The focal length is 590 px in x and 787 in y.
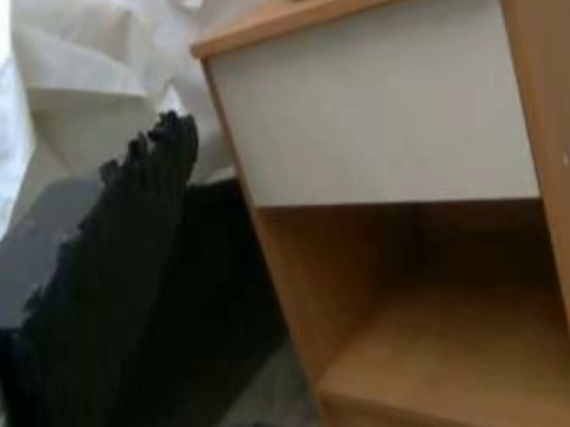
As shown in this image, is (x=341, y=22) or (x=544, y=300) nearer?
(x=341, y=22)

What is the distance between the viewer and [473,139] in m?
0.485

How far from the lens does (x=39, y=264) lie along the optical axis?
87 mm

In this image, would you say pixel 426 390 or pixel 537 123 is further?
pixel 426 390

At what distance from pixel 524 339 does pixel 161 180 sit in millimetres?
661

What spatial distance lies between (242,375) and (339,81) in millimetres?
600

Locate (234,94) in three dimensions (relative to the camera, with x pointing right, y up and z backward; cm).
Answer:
(-5.3, 10.1, -67.4)

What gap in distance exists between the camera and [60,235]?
0.091m

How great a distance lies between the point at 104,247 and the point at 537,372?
63.7 cm

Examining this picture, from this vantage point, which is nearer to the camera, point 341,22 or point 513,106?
point 513,106

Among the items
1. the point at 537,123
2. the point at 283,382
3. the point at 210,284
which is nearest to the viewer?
the point at 537,123

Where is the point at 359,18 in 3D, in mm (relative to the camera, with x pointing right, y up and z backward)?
(66, 130, -513)

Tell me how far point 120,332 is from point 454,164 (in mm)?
448

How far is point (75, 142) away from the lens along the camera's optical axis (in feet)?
1.798

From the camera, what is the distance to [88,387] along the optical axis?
93 millimetres

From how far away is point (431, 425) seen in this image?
2.244 ft

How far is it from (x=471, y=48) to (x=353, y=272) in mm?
438

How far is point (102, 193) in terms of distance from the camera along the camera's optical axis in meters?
0.099

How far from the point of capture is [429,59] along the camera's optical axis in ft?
1.582

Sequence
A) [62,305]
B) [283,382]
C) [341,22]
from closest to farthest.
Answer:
[62,305], [341,22], [283,382]

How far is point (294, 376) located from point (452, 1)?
640 mm

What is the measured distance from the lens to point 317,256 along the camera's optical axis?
806 mm

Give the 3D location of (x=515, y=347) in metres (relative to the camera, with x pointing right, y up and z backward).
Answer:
(0.275, -0.122, -0.682)
